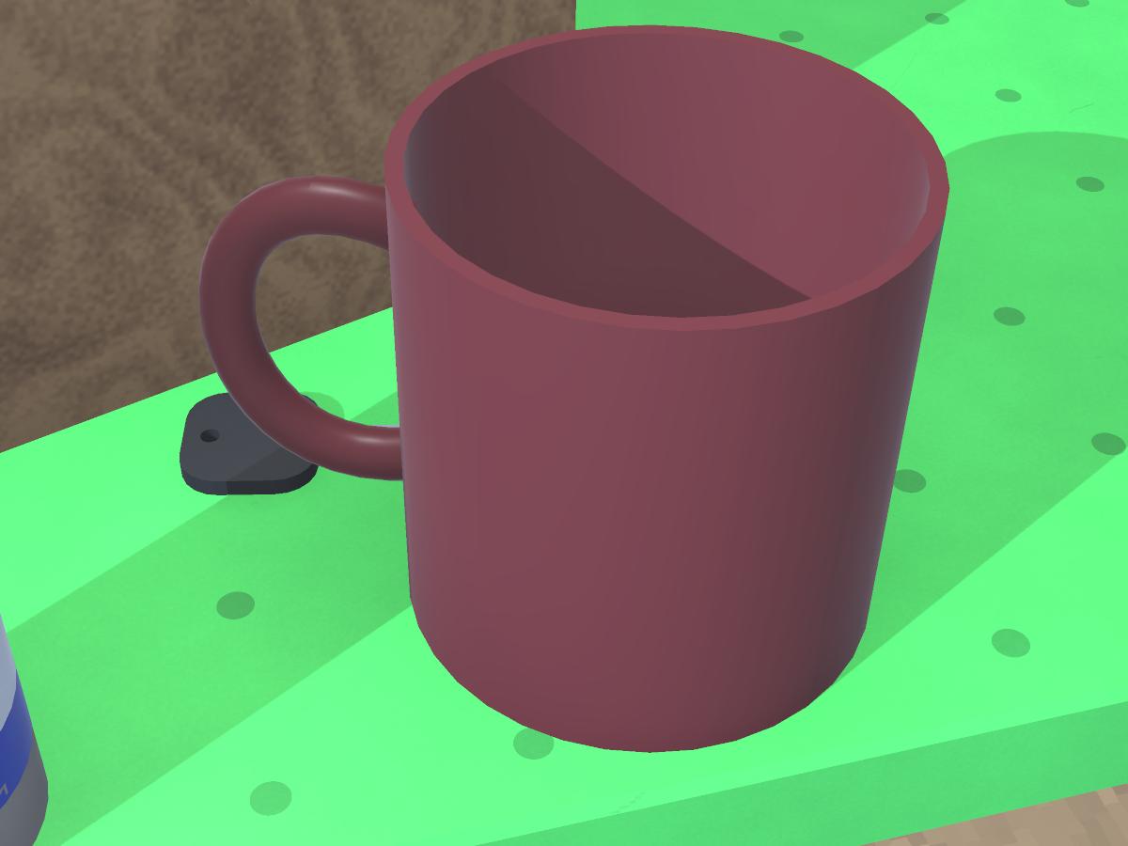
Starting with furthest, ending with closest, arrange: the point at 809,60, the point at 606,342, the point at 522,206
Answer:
1. the point at 522,206
2. the point at 809,60
3. the point at 606,342

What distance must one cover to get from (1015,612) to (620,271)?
0.10m

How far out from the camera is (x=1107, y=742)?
1.033 ft

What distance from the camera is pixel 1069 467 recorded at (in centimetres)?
35.2

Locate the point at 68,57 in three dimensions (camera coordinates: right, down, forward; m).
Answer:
(-0.089, -0.066, 0.310)

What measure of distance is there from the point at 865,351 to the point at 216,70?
0.482 feet

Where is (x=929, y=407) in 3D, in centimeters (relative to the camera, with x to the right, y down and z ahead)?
(7.8, -0.3, 36.6)

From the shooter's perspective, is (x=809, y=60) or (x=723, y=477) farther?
(x=809, y=60)

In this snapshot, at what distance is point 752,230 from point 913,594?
75 millimetres

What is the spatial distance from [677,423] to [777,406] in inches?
0.59

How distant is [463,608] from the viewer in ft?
0.95

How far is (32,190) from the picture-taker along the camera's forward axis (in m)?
0.32

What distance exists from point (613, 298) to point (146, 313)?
96mm

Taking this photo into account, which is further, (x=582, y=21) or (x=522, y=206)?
(x=582, y=21)

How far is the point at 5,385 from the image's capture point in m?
0.34

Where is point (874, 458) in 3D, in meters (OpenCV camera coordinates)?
(0.049, 0.006, 0.272)

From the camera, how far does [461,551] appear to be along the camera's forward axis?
282 millimetres

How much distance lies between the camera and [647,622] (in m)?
0.27

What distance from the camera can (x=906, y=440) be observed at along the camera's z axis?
14.09 inches

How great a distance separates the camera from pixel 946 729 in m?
0.30

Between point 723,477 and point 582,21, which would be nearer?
point 723,477

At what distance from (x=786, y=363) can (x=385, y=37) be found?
14.2cm

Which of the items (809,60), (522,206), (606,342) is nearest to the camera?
(606,342)
